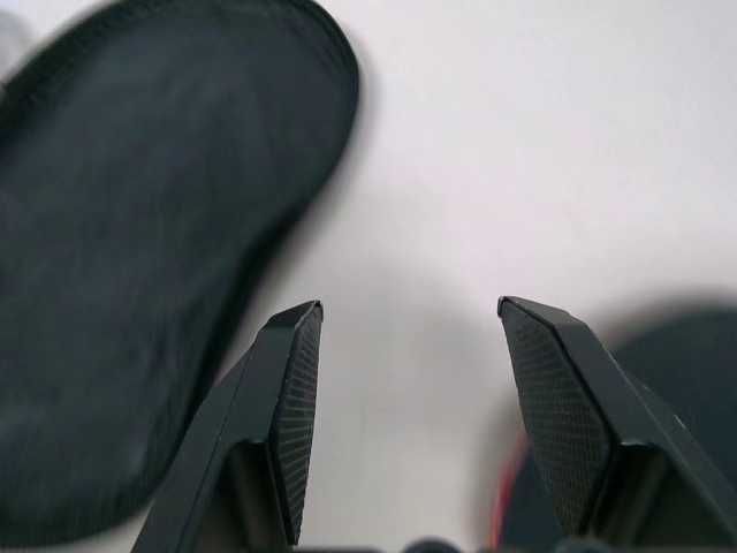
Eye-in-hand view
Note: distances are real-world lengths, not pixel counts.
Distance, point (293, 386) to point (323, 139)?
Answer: Approx. 0.171 m
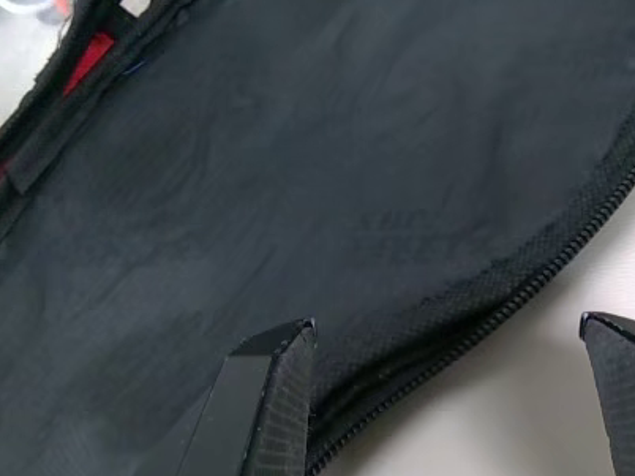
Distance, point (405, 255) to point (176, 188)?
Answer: Approx. 0.081 m
